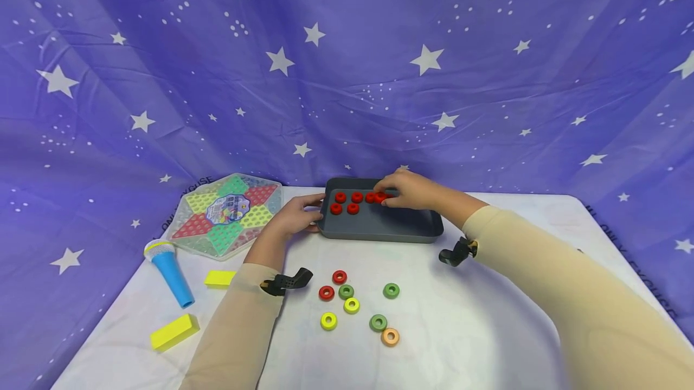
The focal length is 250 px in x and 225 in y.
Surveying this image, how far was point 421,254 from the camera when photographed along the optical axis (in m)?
0.521

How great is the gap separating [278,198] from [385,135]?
0.324 m

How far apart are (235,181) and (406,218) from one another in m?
0.473

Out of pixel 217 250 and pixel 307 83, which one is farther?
pixel 217 250

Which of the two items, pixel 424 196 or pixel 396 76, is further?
pixel 424 196

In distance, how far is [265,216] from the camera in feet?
1.927

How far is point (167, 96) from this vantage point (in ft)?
1.656

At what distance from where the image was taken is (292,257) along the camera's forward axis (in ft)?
1.740

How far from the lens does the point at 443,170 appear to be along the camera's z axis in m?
0.583

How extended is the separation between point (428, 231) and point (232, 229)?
17.45 inches

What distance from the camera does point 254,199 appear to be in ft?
2.067

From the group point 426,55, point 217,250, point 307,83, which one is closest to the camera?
point 426,55

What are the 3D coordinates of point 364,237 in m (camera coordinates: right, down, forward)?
(0.041, 0.104, 0.552)

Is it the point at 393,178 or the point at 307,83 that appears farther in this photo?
the point at 393,178

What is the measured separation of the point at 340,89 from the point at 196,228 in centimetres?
46.6

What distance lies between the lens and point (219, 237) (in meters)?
0.554

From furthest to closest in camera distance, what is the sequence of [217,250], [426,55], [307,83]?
1. [217,250]
2. [307,83]
3. [426,55]

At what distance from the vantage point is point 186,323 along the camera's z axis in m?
0.411

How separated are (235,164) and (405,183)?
467 millimetres

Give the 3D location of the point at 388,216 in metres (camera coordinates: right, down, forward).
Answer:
(0.101, 0.056, 0.586)

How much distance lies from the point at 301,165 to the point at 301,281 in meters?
0.316

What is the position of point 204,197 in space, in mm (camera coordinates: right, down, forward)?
(-365, 7, 638)

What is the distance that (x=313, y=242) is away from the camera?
55.4 cm
